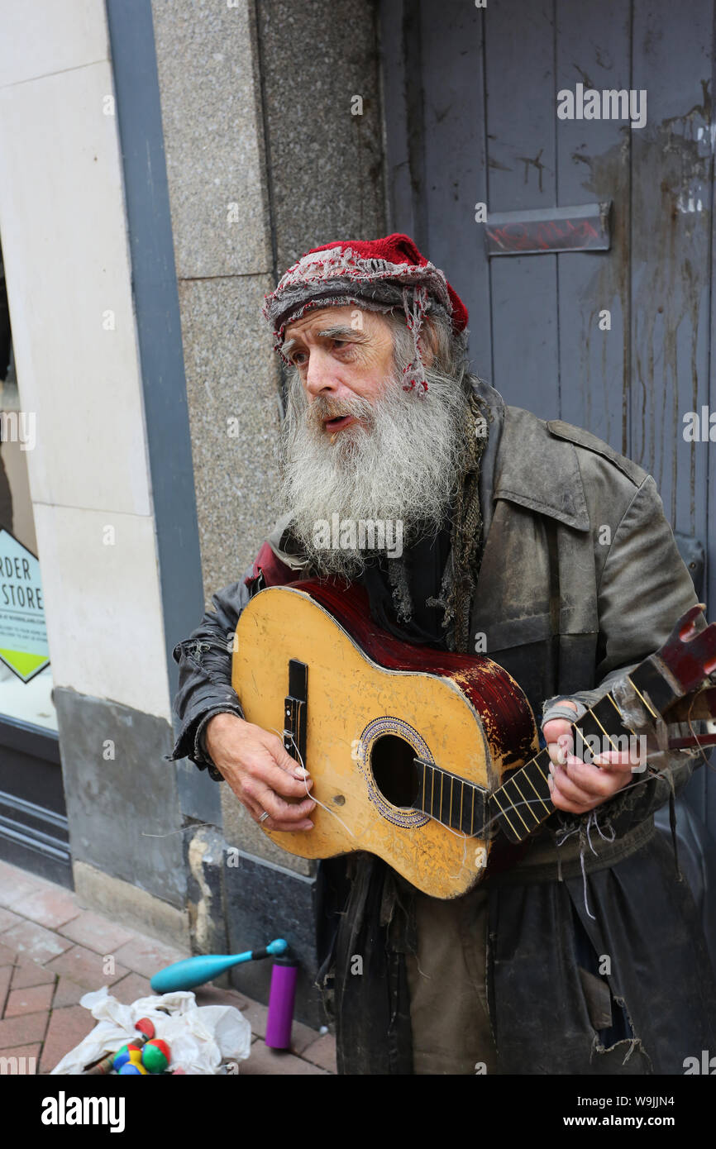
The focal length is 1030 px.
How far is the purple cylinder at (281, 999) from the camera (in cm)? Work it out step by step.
Edge pixels: (286, 957), (277, 1052)
Physical span ≈ 28.9 cm
Span in pixels = √((286 − 277)² + (1052 − 957)²) = 95 px
Depth = focal length × physical span ÷ span in pixels = 1030 × 28.9 ÷ 95 = 313.3 cm
